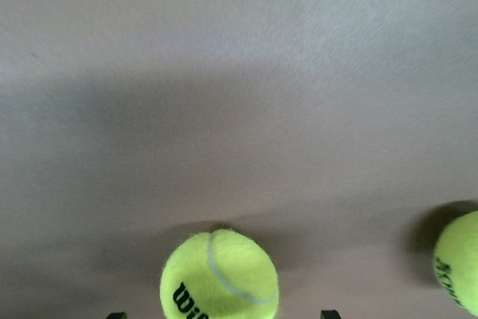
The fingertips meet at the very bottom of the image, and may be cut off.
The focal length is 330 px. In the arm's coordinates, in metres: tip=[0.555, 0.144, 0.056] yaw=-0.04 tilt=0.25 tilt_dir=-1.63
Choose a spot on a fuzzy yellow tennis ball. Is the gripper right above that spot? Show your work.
Fuzzy yellow tennis ball: pixel (220, 291)
Where the gripper would land: (224, 317)
Error right in the picture ≈ -0.002 m
Error up in the picture ≈ 0.014 m
Picture right, in the arm's axes = (cos(yaw), sin(yaw)) = (cos(-0.04), sin(-0.04)) = (0.999, -0.040)
Picture up, in the arm's axes = (-sin(yaw), cos(yaw)) = (0.040, 0.999)
Move = error right * picture right + error up * picture up = -0.002 * (0.999, -0.040) + 0.014 * (0.040, 0.999) = (-0.001, 0.014) m
New position = tip + move = (0.555, 0.144) + (-0.001, 0.014) = (0.554, 0.158) m
Length of the move = sqrt((-0.001)^2 + 0.014^2) = 0.014 m
Lined up (within 0.02 m)? 0.014 < 0.02, so yes
